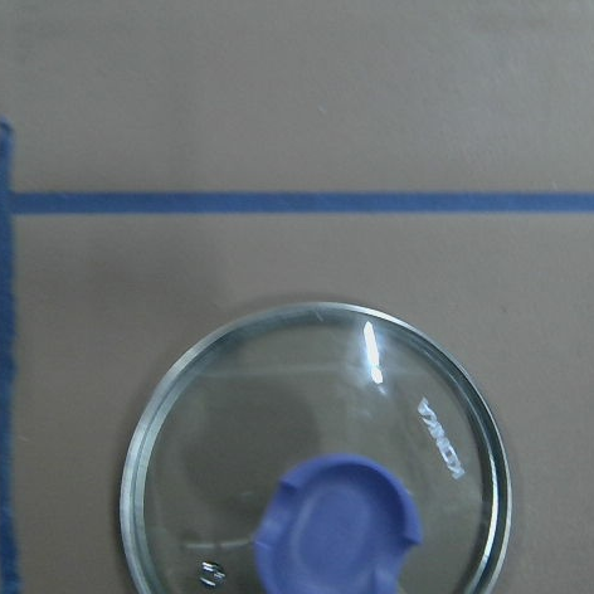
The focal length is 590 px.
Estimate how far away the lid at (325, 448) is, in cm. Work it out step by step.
Physical size ≈ 17.1 cm
Opposite edges: (130, 448), (502, 448)
Apparent size = 502 − 130 = 372 px
Distance from the camera = focal length × physical size ÷ apparent size = 590 × 17.1 ÷ 372 = 27.1 cm
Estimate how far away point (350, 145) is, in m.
0.28
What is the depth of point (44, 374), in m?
0.26
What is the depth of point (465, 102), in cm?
28.3
